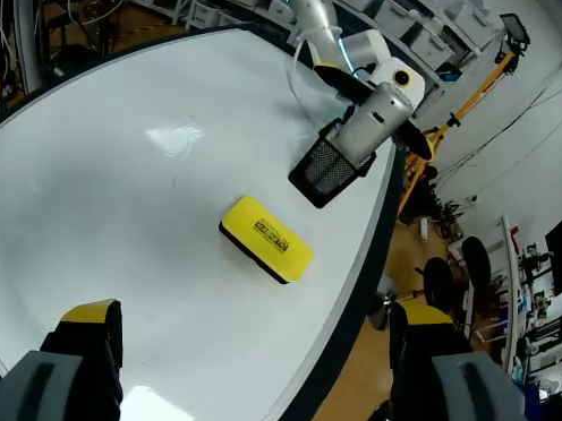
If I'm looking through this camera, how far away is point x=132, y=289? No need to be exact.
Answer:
20 cm
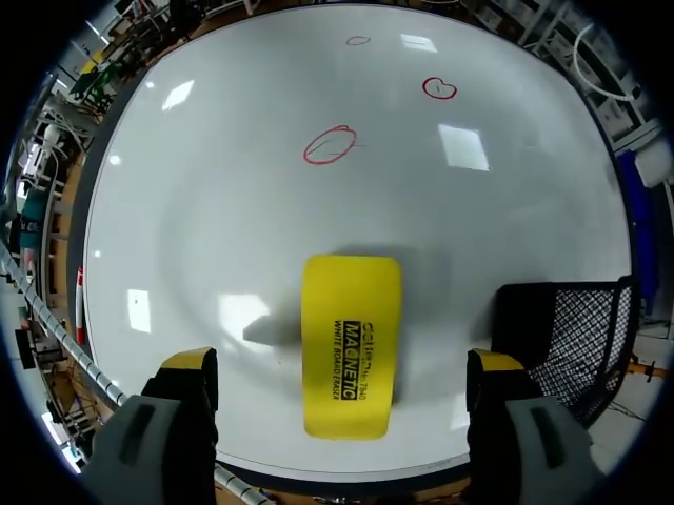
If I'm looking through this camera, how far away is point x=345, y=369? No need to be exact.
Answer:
10 cm
